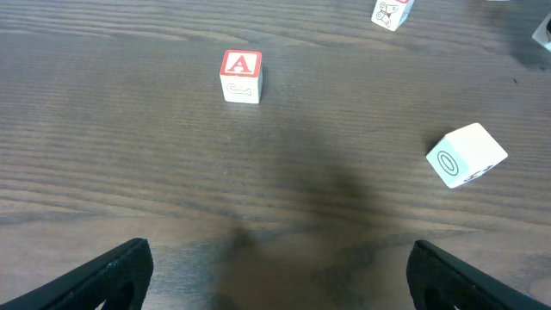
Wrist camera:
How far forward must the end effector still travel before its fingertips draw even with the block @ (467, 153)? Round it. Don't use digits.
Nine centimetres.
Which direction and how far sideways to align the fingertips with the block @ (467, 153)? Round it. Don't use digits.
Thirteen centimetres right.
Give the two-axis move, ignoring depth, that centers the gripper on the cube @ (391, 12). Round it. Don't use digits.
Twelve centimetres right, eight centimetres up.
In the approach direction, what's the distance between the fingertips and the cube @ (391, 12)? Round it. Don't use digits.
Twenty-five centimetres.
